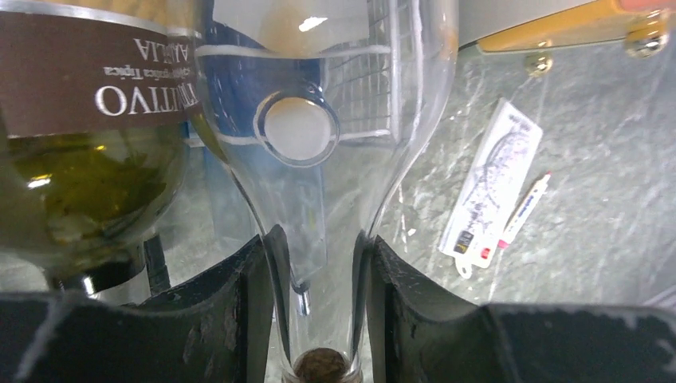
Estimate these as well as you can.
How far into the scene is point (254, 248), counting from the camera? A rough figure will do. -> 11 centimetres
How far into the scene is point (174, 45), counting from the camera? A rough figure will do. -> 11 centimetres
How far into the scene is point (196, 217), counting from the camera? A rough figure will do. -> 26 centimetres
